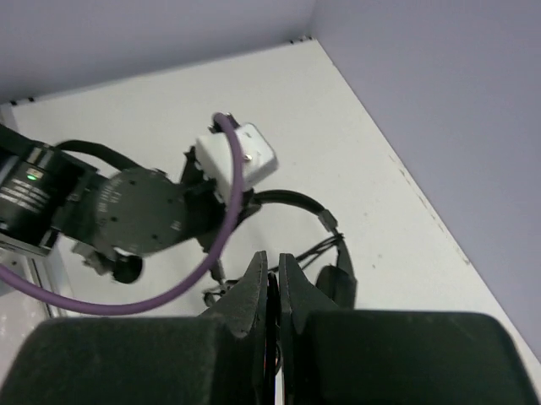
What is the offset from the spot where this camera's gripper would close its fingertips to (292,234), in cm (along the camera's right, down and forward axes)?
(3.5, 3.4, 48.1)

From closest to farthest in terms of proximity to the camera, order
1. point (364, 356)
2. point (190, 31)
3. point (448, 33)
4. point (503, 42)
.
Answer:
1. point (364, 356)
2. point (503, 42)
3. point (448, 33)
4. point (190, 31)

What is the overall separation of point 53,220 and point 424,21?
2.154 feet

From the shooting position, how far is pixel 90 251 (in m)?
0.24

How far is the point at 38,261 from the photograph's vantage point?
1.703 ft

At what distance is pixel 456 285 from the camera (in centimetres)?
66.3

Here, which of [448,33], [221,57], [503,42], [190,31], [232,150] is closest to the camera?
[232,150]

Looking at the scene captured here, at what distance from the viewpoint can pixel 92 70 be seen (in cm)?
67.6

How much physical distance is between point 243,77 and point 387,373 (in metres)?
0.79

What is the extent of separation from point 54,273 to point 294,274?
0.55m

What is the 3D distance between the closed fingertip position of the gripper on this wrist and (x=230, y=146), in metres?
0.12

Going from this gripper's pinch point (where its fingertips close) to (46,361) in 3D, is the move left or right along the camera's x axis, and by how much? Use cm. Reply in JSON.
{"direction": "left", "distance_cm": 2.0}

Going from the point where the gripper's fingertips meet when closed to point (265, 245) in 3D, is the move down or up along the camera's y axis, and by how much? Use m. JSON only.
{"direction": "down", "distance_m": 0.052}

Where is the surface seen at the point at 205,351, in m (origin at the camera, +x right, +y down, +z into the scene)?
(-0.008, 0.016, 0.037)

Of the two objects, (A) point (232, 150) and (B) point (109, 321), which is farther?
(A) point (232, 150)

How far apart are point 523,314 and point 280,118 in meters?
0.62

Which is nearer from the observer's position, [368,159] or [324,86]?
[368,159]

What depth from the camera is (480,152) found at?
0.59 m

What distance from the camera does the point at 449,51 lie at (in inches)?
22.63

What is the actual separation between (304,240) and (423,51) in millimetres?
418

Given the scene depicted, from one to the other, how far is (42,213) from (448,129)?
25.77 inches

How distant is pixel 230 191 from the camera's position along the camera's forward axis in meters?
0.26

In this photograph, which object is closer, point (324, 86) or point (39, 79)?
point (39, 79)

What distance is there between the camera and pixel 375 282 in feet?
2.06

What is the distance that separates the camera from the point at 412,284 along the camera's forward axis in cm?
64.3

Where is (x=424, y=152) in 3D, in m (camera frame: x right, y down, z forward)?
(0.315, -0.111, 0.695)

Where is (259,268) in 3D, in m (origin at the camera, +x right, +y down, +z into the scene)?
(-0.005, 0.023, 0.117)
